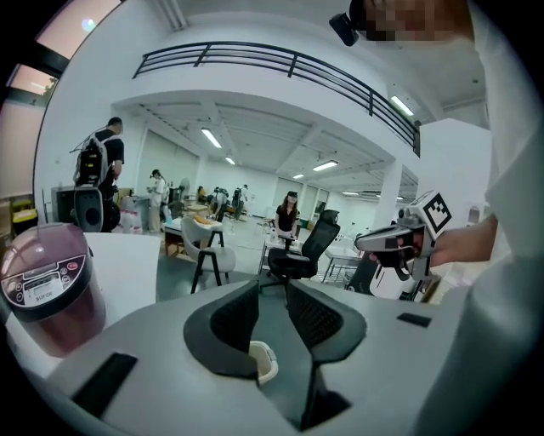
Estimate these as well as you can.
- the spot at (x=296, y=149)-the spot at (x=289, y=237) closer to camera: The spot at (x=289, y=237)
- the spot at (x=212, y=138)-the spot at (x=283, y=117) closer to camera: The spot at (x=283, y=117)
- the spot at (x=236, y=160)-the spot at (x=257, y=328) closer to camera: The spot at (x=257, y=328)
- the spot at (x=160, y=180) depth estimate: 2.3m
- distance between the spot at (x=236, y=160) and the spot at (x=296, y=149): 2.6m
